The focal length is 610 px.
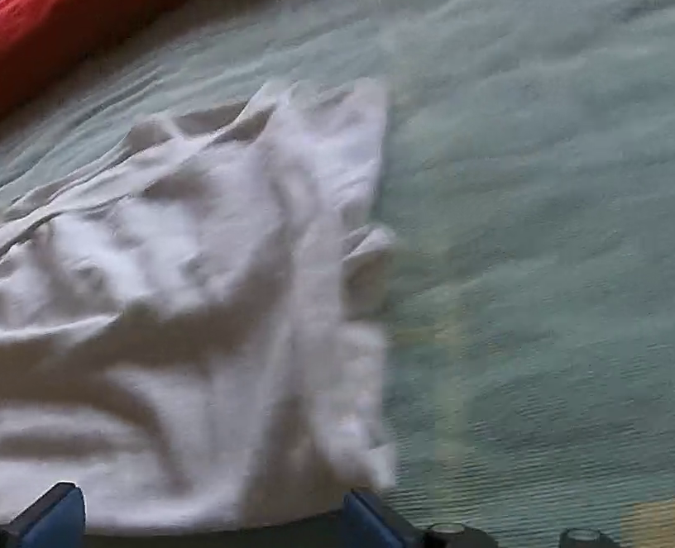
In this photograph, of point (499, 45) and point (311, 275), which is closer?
point (311, 275)

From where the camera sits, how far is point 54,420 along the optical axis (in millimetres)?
242

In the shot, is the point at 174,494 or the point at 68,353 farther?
the point at 68,353

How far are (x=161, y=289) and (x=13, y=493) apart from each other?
0.109m

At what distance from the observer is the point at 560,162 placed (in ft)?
0.822

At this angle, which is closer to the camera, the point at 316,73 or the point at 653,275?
the point at 653,275

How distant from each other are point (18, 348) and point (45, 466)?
74 mm

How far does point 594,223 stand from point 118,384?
0.202 metres

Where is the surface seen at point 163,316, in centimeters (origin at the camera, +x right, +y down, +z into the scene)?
(-7.3, 1.7, 25.3)

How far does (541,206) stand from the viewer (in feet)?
0.780

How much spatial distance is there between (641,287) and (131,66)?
50.2 cm

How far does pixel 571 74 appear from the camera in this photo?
11.39 inches

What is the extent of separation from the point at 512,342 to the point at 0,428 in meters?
0.226

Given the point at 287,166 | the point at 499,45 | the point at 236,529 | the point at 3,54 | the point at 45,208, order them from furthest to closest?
the point at 3,54
the point at 45,208
the point at 499,45
the point at 287,166
the point at 236,529

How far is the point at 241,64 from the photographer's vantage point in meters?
0.437

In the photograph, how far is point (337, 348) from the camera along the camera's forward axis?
0.216 meters

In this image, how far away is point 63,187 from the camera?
410 mm

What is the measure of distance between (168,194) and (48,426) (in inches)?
5.46

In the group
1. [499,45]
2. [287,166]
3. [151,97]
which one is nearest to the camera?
[287,166]

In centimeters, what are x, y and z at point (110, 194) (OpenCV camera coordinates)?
(-13.2, -4.9, 34.7)

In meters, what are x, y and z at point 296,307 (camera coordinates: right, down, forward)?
(-0.016, 0.013, 0.236)

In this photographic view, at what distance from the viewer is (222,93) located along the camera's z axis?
0.412 m

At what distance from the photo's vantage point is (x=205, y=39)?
509mm
